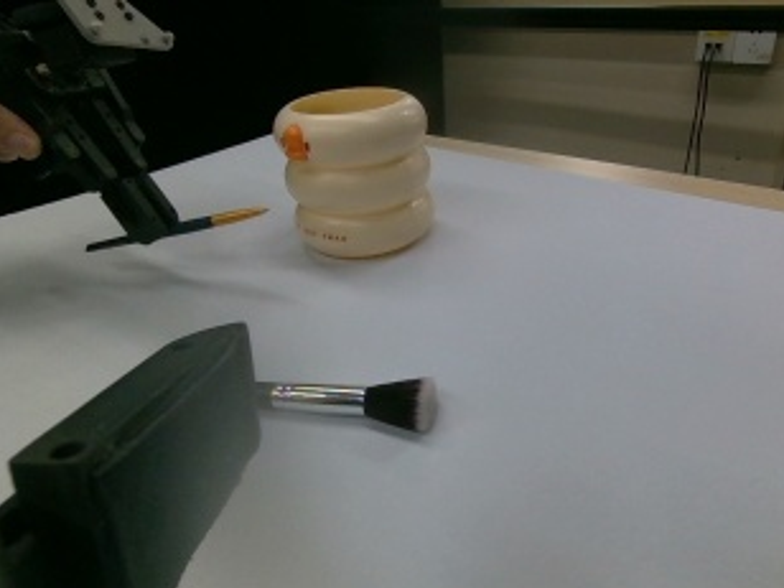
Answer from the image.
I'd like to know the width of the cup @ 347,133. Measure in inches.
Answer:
3.8 in
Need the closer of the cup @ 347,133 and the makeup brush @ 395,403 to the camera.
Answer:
the makeup brush
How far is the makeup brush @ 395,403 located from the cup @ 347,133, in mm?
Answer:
181 mm
